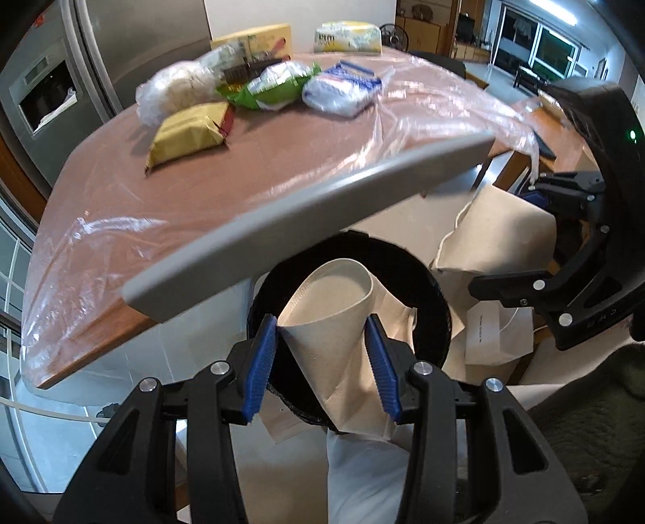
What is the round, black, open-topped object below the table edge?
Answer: A trash bin
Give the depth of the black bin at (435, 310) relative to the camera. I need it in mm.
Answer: 274 mm
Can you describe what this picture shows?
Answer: A gripper with blue-tipped jaws is above a black bin with cream-coloured material in it, beside a plastic-covered wooden table with several packaged items on top.
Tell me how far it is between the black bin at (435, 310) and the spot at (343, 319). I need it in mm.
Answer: 219 mm
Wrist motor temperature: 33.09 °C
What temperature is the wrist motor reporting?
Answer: 33.09 °C
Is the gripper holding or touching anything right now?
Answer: The gripper's jaws are open over the bin and don't appear to be gripping anything.
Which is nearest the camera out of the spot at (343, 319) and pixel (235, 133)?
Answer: the spot at (343, 319)
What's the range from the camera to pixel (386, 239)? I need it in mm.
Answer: 1124 mm
